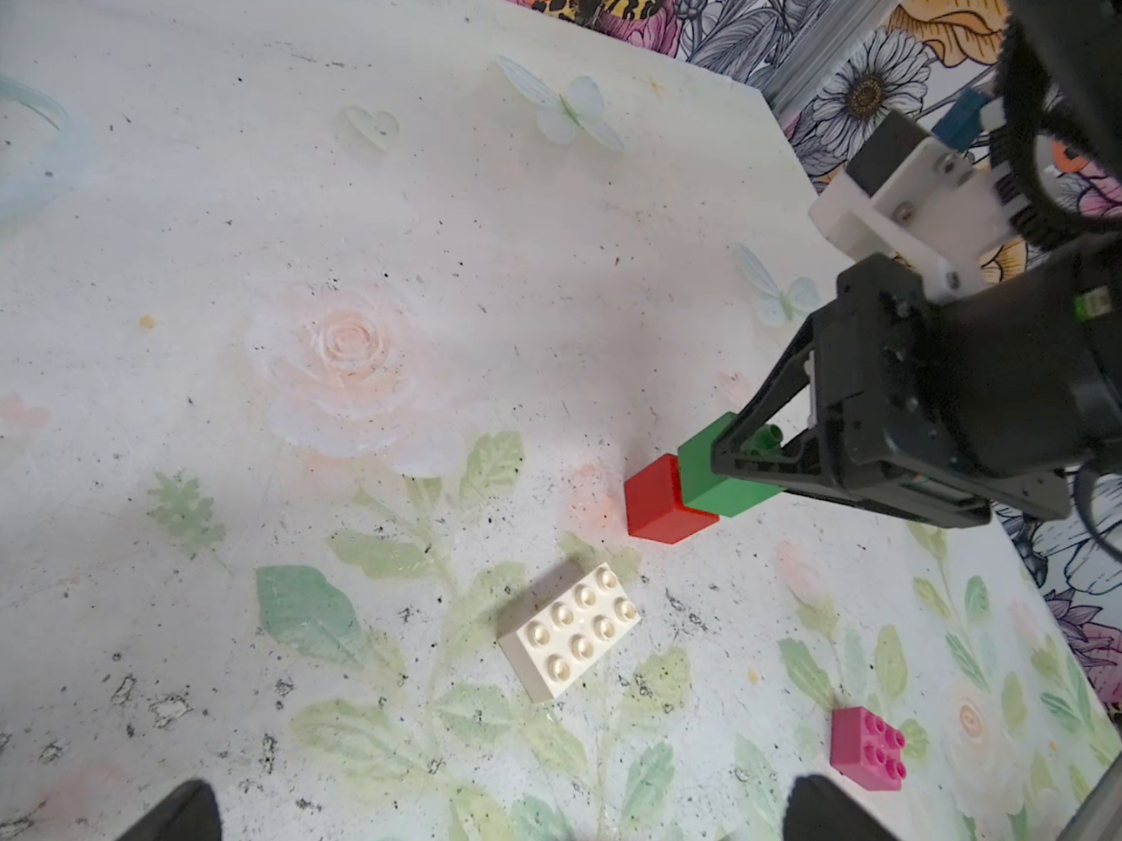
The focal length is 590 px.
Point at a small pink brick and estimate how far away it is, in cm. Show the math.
Pixel: (868, 745)
Edge pixels: (831, 749), (903, 749)
Span in the image = 903 − 831 = 72 px
True span ≈ 4.0 cm
Depth = focal length × true span ÷ span in the image = 590 × 4.0 ÷ 72 = 32.8 cm
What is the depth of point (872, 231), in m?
0.237
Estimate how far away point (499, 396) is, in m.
0.326
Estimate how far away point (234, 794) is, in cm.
20.3
